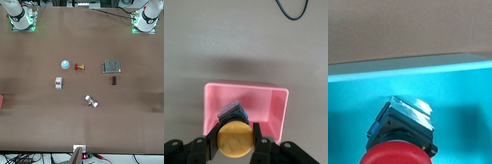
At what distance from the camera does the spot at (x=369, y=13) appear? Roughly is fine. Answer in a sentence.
Its depth is about 204 millimetres.
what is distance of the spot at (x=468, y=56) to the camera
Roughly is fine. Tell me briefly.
196 millimetres from the camera.
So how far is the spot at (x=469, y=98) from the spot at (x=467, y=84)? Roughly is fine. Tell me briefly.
Around 12 millimetres.
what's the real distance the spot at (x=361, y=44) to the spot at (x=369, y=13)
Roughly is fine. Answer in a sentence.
I'd say 23 millimetres.
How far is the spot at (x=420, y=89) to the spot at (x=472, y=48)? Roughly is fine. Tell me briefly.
50 millimetres
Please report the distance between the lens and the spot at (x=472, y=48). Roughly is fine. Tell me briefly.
209 millimetres from the camera.
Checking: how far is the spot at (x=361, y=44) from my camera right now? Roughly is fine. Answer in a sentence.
The depth is 211 millimetres.
